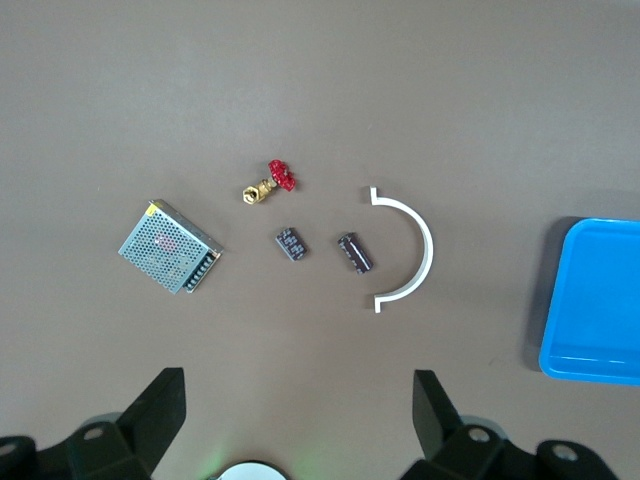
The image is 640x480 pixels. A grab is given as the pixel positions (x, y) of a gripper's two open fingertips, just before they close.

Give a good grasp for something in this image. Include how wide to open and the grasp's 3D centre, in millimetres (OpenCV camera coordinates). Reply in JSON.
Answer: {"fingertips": [[280, 251], [304, 233]], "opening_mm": 49, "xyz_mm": [-48, -2, 614]}

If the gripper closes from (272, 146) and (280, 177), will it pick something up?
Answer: No

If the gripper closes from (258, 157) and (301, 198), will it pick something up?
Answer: Yes

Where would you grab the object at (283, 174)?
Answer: [[271, 182], [294, 167]]

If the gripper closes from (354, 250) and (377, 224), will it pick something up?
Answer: No

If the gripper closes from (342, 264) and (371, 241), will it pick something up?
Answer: Yes

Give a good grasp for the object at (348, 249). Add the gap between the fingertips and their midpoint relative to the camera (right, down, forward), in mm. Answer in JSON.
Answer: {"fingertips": [[344, 258], [367, 243]], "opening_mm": 44, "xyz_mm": [51, 11, 612]}

